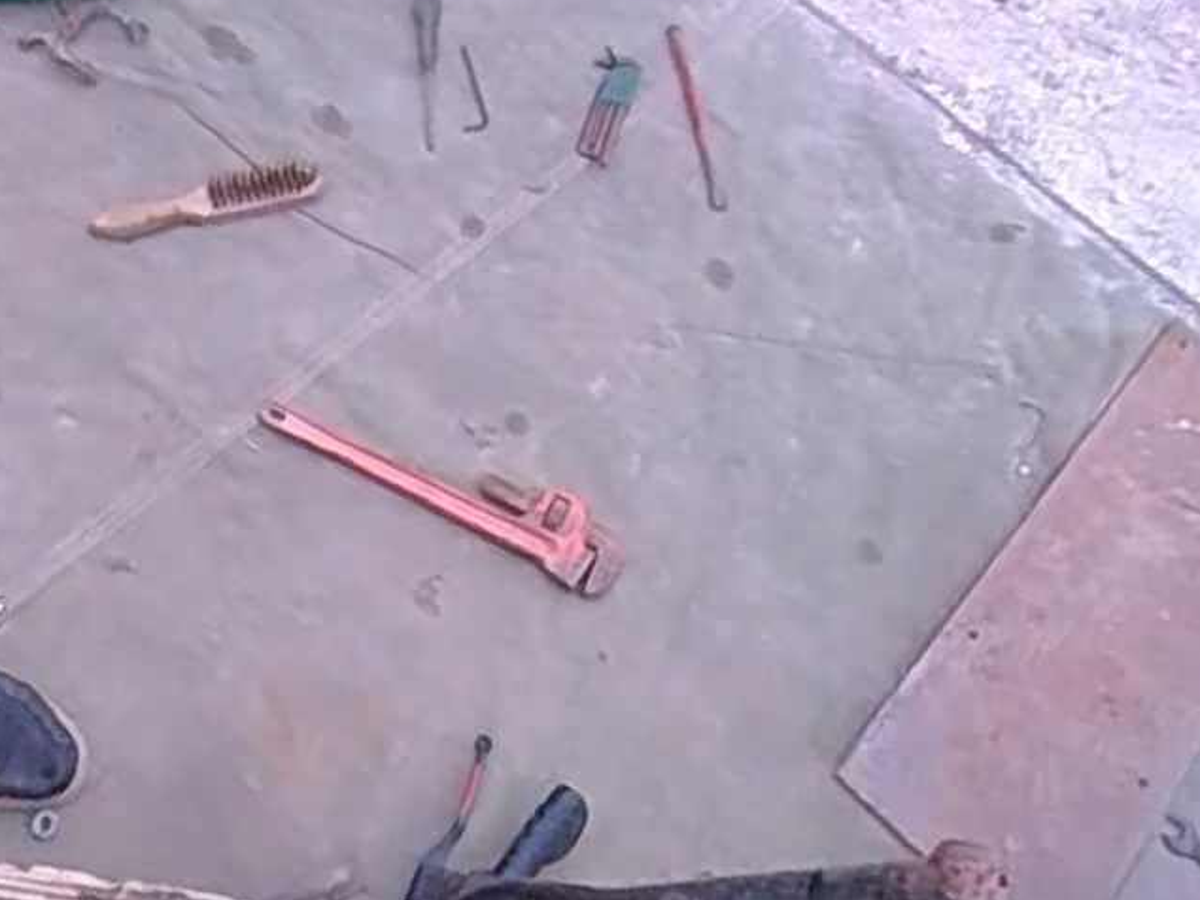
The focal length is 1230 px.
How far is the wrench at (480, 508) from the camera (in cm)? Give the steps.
Edges: (270, 403), (610, 588)
True size across the line of sight: about 39.7 cm
Apparent size = sqrt((610 - 270)^2 + (588 - 403)^2) = 387 px
Depth = focal length * true size / apparent size = 1230 * 39.7 / 387 = 126.2 cm
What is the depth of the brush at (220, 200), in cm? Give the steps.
Edges: (88, 229), (321, 173)
True size across the line of sight: about 26.7 cm
Apparent size = sqrt((321 - 88)^2 + (229 - 173)^2) = 240 px
Depth = focal length * true size / apparent size = 1230 * 26.7 / 240 = 136.8 cm
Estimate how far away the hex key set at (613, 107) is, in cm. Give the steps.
Edges: (622, 55), (595, 164)
True size across the line of sight: about 13.7 cm
Apparent size = sqrt((622 - 595)^2 + (164 - 55)^2) = 112 px
Depth = focal length * true size / apparent size = 1230 * 13.7 / 112 = 150.5 cm
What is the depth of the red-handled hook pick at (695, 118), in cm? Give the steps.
Edges: (670, 24), (720, 211)
True size across the line of sight: about 23.7 cm
Apparent size = sqrt((720 - 670)^2 + (211 - 24)^2) = 194 px
Depth = focal length * true size / apparent size = 1230 * 23.7 / 194 = 150.3 cm
